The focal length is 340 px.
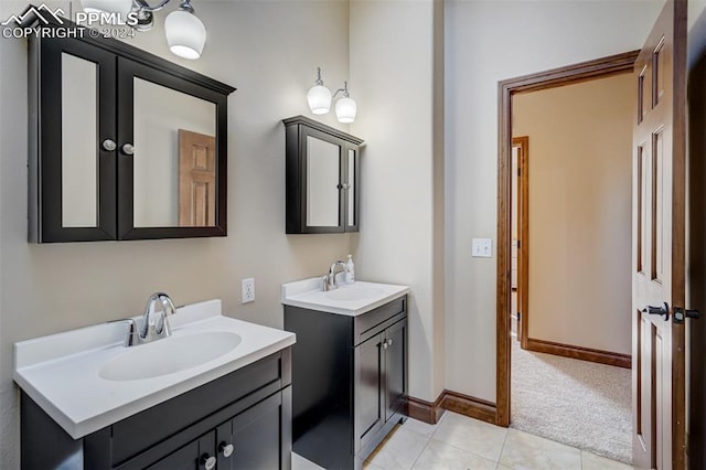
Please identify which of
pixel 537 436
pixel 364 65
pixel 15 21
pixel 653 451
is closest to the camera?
pixel 15 21

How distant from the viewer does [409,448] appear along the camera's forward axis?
6.50 ft

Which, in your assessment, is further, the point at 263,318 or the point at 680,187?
the point at 263,318

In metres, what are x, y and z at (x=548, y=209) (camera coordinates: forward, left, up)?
(3.33, -1.90, 0.25)

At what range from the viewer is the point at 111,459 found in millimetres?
834

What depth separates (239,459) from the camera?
45.1 inches

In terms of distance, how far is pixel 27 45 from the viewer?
1.07 m

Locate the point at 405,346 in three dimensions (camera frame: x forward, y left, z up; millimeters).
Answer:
(2271, -346, -739)

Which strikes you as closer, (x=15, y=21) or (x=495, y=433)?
(x=15, y=21)

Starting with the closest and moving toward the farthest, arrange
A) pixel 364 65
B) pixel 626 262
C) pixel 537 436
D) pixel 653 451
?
pixel 653 451 < pixel 537 436 < pixel 364 65 < pixel 626 262

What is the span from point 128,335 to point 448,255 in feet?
6.23

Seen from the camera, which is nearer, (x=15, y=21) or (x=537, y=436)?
(x=15, y=21)

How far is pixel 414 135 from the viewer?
7.52 ft

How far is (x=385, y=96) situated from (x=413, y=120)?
0.30 metres

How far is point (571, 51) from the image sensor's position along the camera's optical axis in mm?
2055

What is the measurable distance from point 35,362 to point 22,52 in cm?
96

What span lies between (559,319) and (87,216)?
3676 millimetres

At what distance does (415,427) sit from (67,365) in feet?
6.18

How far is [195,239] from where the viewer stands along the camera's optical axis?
154 cm

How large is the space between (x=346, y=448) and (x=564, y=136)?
321cm

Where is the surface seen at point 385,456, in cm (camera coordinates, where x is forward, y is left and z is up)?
(191, -18, -123)

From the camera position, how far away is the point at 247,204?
178 cm

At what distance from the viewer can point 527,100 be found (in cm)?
339
